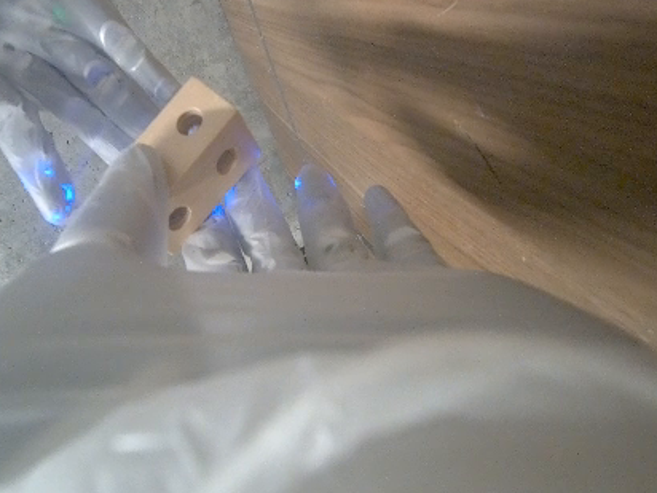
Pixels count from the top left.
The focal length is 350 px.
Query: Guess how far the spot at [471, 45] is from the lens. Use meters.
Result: 0.160 meters
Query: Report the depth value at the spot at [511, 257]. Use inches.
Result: 8.2 inches
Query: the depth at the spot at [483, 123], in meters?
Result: 0.176 meters
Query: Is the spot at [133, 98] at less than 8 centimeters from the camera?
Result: No
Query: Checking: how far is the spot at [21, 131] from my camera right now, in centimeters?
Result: 17.2 centimeters
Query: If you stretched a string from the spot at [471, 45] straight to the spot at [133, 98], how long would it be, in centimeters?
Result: 18.0 centimeters
